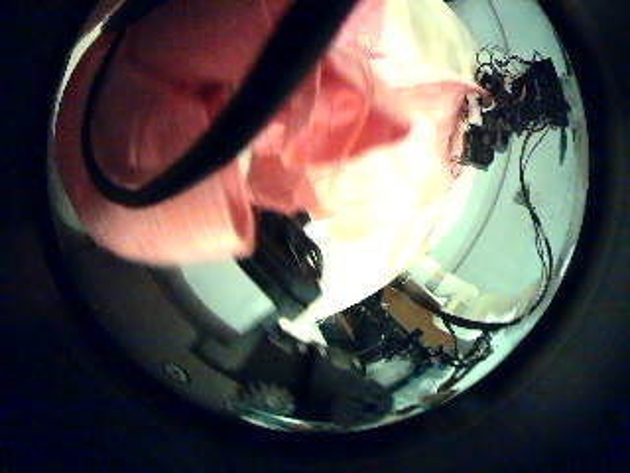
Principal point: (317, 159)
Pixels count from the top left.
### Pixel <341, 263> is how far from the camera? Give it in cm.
19.7 cm

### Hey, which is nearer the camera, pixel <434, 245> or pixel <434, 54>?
Pixel <434, 54>

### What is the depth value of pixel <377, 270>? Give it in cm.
26.3 cm

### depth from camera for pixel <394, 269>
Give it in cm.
30.8 cm

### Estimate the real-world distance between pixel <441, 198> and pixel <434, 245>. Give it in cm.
29.6 cm

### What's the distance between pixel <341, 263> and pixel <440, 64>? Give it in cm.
36.3 cm

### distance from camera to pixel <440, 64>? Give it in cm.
17.5 cm

